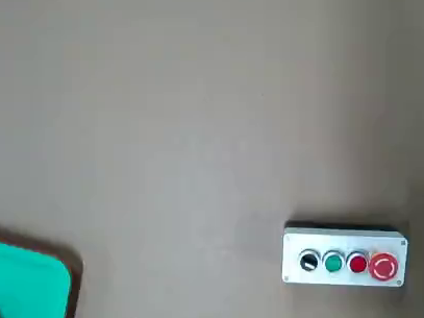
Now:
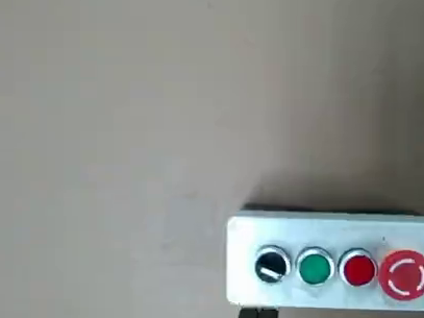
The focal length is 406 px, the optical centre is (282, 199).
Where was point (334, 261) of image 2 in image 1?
[344, 258]
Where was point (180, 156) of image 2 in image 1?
[248, 191]
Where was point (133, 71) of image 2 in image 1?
[220, 138]
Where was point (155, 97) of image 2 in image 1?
[233, 154]
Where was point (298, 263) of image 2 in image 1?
[324, 259]
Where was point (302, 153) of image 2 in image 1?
[324, 190]
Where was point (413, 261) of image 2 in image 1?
[387, 259]
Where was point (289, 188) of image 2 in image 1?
[315, 211]
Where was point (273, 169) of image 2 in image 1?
[306, 200]
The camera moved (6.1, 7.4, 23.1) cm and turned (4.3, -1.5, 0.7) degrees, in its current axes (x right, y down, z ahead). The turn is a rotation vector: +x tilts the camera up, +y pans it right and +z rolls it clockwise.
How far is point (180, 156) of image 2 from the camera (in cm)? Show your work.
In image 1: (248, 191)
Lens distortion: small
With the camera's turn undone = (248, 191) rotated by (-4.3, 1.5, -0.7) degrees = (259, 222)
Disparity in x = 259 − 180 = 79 px
Pixels from centre = 259 − 282 = -23 px
Depth = (focal length × move right − pixels from centre × move ahead) ÷ disparity = (406 × 6.1 − (-23) × 23.1) ÷ 79 = (2476.6 − (-531.3)) ÷ 79 = 3007.9 ÷ 79 = 38.1 cm
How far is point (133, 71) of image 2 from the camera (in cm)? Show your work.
In image 1: (220, 138)
Lens distortion: small
With the camera's turn undone = (220, 138) rotated by (-4.3, 1.5, -0.7) degrees = (231, 170)
Disparity in y = 170 − 71 = 99 px
Pixels from centre = 170 − 199 = -29 px
Depth = (focal length × move down − pixels from centre × move ahead) ÷ disparity = (406 × 7.4 − (-29) × 23.1) ÷ 99 = (3004.4 − (-669.9)) ÷ 99 = 3674.3 ÷ 99 = 37.1 cm
